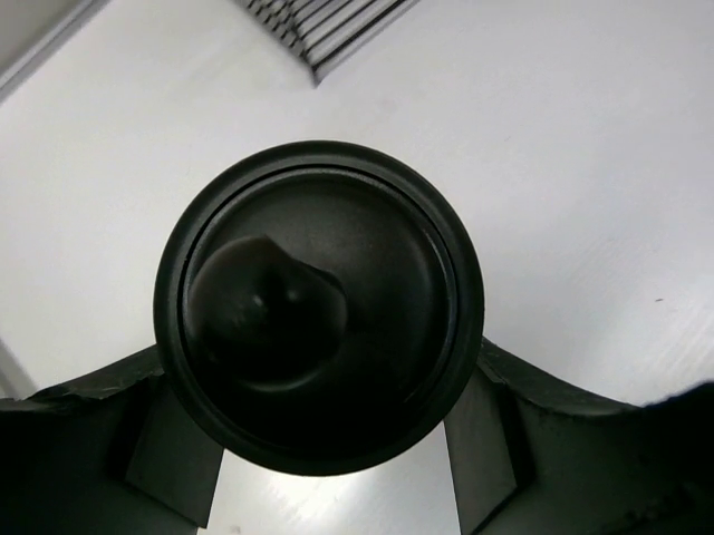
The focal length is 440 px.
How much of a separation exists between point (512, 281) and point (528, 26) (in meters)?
0.229

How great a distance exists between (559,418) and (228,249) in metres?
0.056

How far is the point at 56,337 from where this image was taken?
1.183 feet

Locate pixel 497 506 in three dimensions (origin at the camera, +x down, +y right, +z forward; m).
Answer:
(0.046, 0.027, 0.085)

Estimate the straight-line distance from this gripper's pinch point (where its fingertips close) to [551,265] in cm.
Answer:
23.0

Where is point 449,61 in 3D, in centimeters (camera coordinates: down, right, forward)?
(-18.2, 8.0, 37.8)

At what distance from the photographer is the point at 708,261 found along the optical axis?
30.9cm

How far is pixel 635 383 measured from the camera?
0.295 meters

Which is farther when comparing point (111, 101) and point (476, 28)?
point (111, 101)

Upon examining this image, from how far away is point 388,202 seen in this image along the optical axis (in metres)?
0.080

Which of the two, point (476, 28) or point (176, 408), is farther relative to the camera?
point (476, 28)

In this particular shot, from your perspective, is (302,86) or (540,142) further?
(302,86)

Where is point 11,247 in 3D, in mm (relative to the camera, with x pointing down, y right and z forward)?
(-21, -309, 388)

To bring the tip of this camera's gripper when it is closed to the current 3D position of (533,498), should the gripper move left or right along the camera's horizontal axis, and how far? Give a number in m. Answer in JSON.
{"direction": "right", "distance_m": 0.034}

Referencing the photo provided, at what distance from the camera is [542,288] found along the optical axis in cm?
31.9

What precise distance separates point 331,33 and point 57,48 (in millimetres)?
287

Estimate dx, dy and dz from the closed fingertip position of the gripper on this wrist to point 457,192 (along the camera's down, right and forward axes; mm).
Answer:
(-79, 86, 197)

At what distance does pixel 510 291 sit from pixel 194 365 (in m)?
0.280

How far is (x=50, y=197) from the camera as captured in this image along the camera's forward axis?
396 millimetres

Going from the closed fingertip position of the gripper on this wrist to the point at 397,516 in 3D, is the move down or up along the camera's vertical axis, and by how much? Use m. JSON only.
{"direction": "down", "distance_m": 0.149}

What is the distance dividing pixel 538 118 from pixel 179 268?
350 mm

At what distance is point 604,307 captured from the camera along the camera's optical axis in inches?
12.21

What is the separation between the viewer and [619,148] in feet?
1.108

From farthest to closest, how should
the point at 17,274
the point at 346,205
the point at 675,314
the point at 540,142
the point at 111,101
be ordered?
the point at 111,101
the point at 17,274
the point at 540,142
the point at 675,314
the point at 346,205

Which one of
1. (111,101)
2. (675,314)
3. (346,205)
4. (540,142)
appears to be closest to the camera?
(346,205)

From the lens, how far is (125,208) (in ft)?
1.255

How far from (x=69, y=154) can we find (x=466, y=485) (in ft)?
1.479
